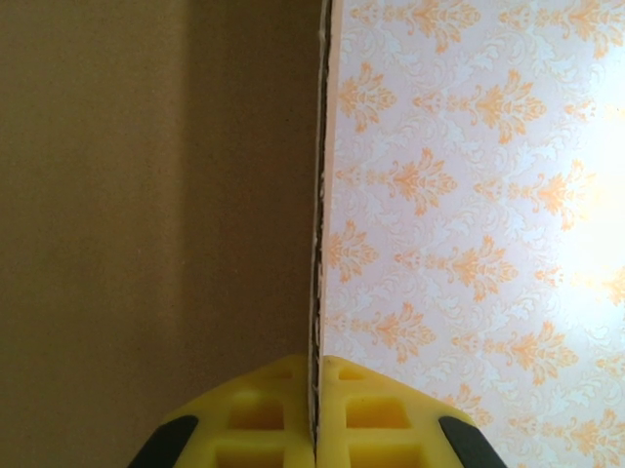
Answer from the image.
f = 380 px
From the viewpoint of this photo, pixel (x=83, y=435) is 0.109 m away.
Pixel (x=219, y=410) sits 0.067 m from the camera.
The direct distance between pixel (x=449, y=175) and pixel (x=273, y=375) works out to 0.300 m.
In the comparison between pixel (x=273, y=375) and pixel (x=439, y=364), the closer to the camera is pixel (x=273, y=375).
